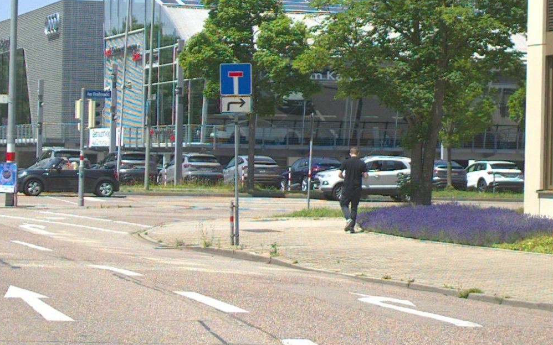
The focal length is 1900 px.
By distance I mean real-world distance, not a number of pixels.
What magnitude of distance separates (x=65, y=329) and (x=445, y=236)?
22.3m

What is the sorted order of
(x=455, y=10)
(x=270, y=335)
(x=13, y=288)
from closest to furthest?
1. (x=270, y=335)
2. (x=13, y=288)
3. (x=455, y=10)

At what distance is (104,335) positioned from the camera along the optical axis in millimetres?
15263

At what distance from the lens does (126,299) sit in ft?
63.5

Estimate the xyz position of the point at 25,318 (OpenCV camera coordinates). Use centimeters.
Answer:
(-222, 129, 1680)

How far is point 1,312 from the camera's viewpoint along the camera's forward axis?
1737cm

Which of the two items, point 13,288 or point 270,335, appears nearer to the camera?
point 270,335

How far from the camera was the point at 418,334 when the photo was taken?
16.4 m

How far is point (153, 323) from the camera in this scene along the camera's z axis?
1661 centimetres

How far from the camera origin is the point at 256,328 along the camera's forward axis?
16302 millimetres

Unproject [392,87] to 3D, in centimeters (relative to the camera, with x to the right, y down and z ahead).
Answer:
(319, -235, 5261)

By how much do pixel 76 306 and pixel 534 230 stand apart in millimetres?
18792

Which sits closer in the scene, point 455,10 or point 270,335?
point 270,335

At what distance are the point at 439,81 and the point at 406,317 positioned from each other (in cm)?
3561

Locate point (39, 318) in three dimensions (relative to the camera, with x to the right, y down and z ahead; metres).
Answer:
(-2.09, 1.28, 16.70)

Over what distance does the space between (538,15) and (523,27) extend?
0.60 metres

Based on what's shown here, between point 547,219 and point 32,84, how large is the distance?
2296 cm

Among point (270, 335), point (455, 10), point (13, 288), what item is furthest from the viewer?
point (455, 10)

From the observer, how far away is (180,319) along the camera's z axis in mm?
17130

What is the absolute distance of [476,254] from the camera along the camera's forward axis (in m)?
31.5

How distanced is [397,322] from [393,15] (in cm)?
3706

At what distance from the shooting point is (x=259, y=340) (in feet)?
49.7
